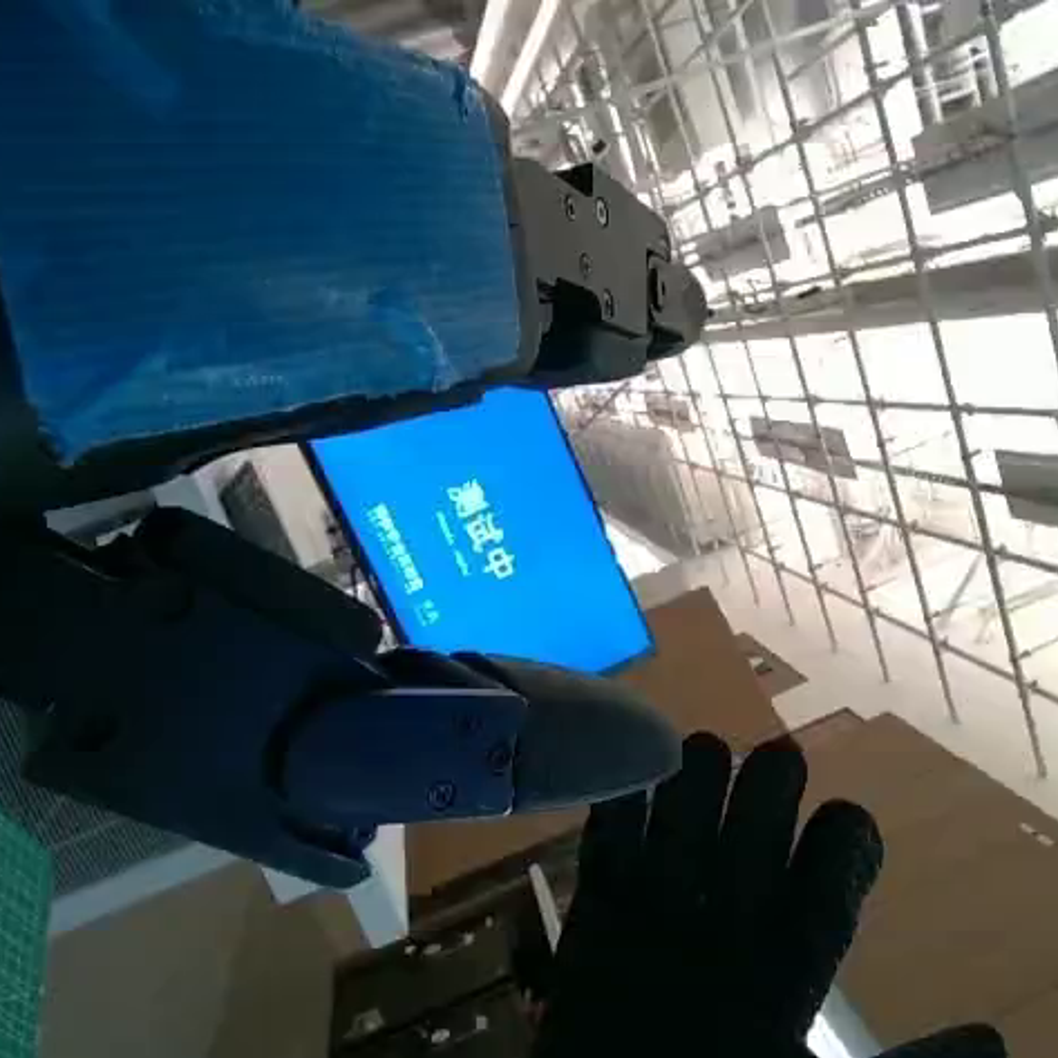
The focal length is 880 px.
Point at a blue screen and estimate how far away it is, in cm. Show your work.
Pixel: (484, 540)
Edge pixels: (374, 591), (592, 499)
Size in pixels = √((592 − 374)² + (591 − 499)²) = 237 px
True size ≈ 33.5 cm
Distance from the camera = focal length × true size / size in pixels = 880 × 33.5 / 237 = 124.4 cm
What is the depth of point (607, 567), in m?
1.274
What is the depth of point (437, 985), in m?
2.919
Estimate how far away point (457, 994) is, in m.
2.847
